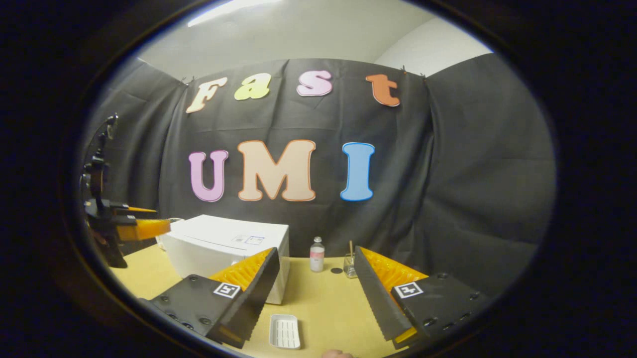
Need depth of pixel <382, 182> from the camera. roughly 0.792m
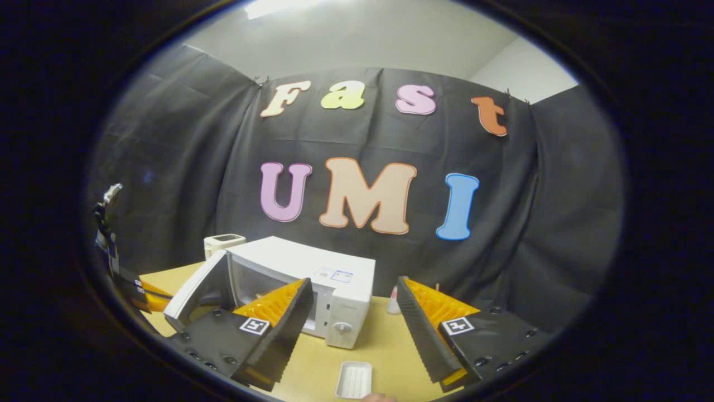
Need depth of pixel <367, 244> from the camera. roughly 0.745m
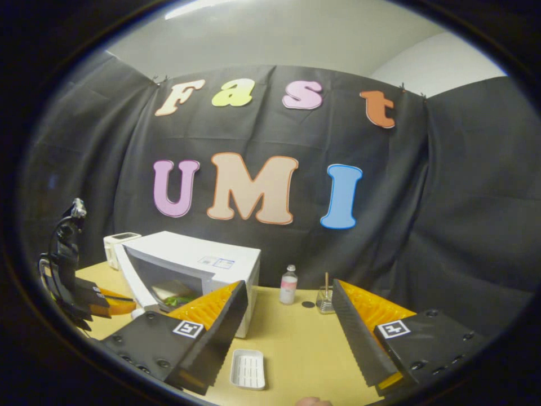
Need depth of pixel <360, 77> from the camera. roughly 0.769m
